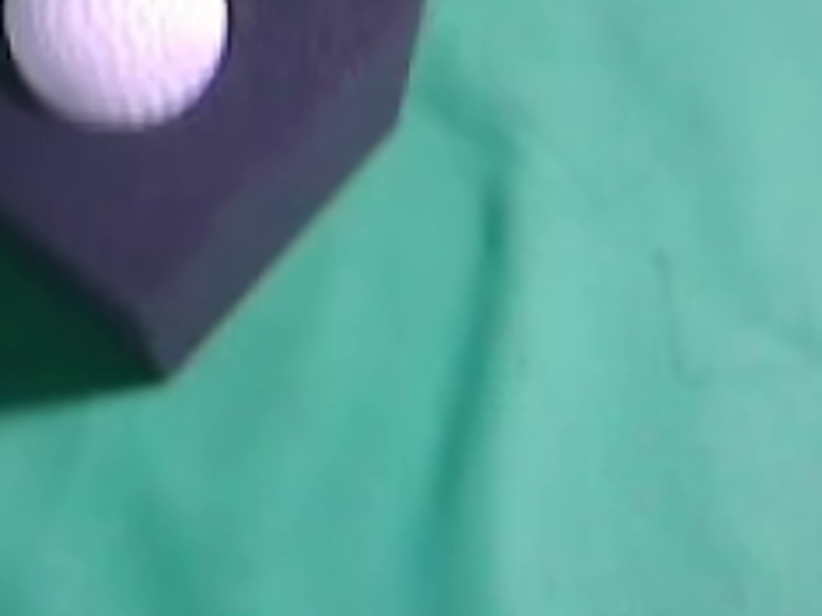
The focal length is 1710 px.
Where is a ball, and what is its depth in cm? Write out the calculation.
Location: (117, 8)
Edges: (5, 12), (225, 12)
Apparent size = 225 − 5 = 220 px
Actual size ≈ 3.9 cm
Depth = focal length × actual size ÷ apparent size = 1710 × 3.9 ÷ 220 = 30.3 cm
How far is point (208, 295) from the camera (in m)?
0.351
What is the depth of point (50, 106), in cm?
31.2
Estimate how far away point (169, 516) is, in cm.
38.7
